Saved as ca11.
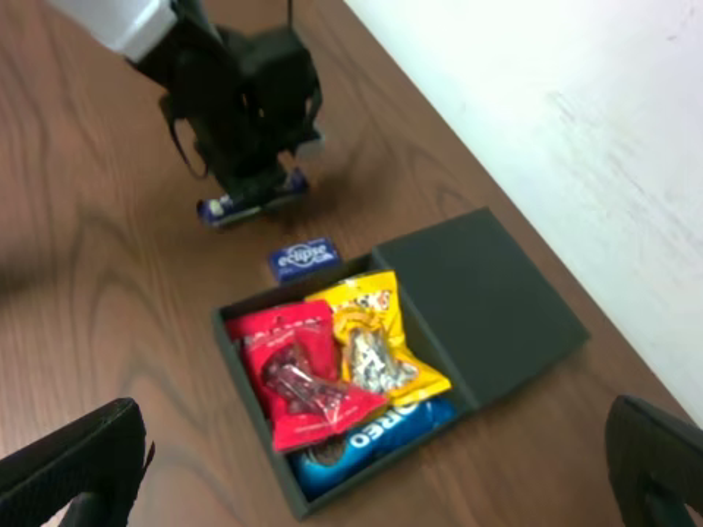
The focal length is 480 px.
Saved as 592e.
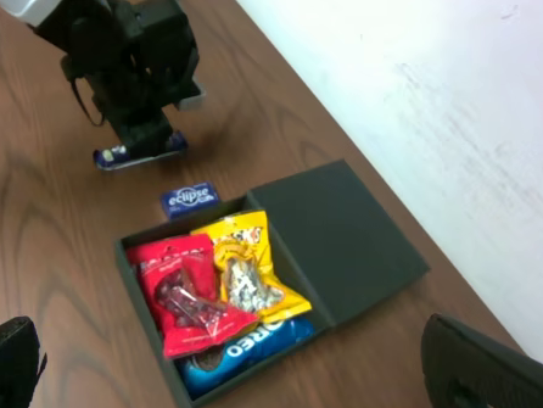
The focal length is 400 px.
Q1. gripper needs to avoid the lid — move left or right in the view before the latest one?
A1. left

